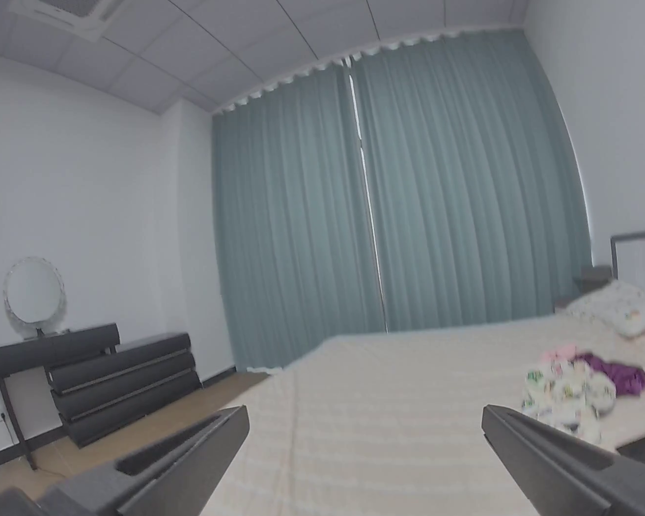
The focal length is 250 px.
### Answer this for the image: the surface at [290, 343] closer to the camera than the surface at [371, 345]? (yes/no)
No

### Answer this for the image: the surface at [397, 382] closer to the camera than the surface at [298, 295]? (yes/no)
Yes

### Answer this for the image: the surface at [233, 303] closer to the camera than the surface at [328, 270]? (yes/no)
No

### Next, the distance between the surface at [298, 295] and the surface at [328, 270].
Approximately 0.36 meters

### Give me the range from the camera to the surface at [587, 324].
Approximately 0.84 meters

### For the log: distance between the surface at [397, 382] and the surface at [290, 343]?
Approximately 1.59 meters

